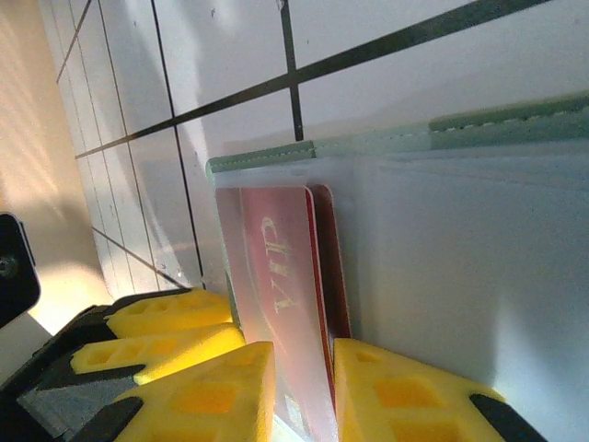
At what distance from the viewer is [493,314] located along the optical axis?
0.071 metres

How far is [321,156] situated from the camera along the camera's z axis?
10.1 centimetres

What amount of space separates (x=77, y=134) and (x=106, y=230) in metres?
0.126

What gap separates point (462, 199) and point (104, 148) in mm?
339

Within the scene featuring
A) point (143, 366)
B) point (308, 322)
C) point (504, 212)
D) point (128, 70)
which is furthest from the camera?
point (128, 70)

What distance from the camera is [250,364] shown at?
0.077 metres

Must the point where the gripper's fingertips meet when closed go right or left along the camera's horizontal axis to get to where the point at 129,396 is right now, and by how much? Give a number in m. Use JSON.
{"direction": "left", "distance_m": 0.032}

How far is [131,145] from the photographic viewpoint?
25.8 cm

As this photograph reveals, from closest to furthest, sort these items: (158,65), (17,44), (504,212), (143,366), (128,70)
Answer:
(504,212) → (143,366) → (158,65) → (128,70) → (17,44)

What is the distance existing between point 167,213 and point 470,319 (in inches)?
7.55

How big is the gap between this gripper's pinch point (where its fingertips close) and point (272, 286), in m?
0.022

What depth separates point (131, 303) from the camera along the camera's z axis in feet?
0.576

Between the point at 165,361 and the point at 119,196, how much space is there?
0.807 ft

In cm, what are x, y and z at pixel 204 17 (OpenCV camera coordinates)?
(-3.4, -7.8, 13.5)

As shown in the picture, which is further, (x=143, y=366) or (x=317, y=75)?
(x=143, y=366)

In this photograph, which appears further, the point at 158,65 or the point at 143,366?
the point at 158,65

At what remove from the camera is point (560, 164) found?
0.057 m

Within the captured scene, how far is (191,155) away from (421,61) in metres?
0.127

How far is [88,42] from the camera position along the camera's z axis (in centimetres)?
29.2

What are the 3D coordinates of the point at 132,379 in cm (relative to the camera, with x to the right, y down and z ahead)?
(-5.3, 5.1, 11.8)

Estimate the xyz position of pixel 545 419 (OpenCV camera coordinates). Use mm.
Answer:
(47, 37, 68)

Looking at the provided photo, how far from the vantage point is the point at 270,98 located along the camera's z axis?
0.115 m

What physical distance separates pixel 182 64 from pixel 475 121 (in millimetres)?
135

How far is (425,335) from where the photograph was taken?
8.6 cm

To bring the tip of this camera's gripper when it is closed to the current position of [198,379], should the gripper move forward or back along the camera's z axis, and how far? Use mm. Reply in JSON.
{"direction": "back", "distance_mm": 22}

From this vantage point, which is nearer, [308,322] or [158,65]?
[308,322]

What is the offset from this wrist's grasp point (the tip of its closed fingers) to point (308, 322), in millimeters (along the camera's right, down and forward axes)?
(2, -9, 2)
